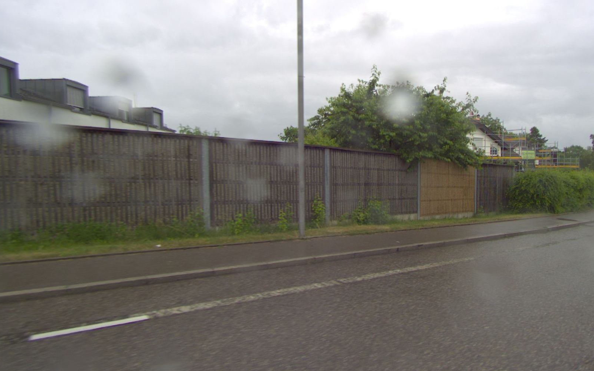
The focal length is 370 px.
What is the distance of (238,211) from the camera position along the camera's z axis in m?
9.55

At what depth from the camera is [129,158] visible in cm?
838

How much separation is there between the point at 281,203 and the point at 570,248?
7.41 metres

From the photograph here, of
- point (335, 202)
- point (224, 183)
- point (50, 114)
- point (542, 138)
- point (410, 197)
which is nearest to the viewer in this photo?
point (224, 183)

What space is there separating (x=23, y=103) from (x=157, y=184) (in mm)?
13181

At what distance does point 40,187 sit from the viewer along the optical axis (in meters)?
7.63

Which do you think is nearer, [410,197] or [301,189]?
[301,189]

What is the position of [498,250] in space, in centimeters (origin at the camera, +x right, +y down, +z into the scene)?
(460, 144, 814)

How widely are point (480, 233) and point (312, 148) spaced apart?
546cm

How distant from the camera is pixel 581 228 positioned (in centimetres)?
1246

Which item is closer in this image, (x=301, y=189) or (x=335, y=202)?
(x=301, y=189)

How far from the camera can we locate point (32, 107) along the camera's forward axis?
1779cm

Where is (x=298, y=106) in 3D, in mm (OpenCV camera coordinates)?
(50, -1808, 8688)

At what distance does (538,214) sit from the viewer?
1579 cm

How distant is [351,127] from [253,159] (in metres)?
4.41

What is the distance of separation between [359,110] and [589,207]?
1757 centimetres

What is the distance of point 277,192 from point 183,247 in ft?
11.4

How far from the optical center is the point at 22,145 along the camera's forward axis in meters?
7.47

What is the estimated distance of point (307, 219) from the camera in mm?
10659

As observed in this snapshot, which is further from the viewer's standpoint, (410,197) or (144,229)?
(410,197)

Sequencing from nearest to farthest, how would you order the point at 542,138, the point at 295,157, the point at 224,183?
the point at 224,183 < the point at 295,157 < the point at 542,138

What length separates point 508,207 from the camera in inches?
739

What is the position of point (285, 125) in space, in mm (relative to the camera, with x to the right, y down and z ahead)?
(-1049, -5617, 35590)
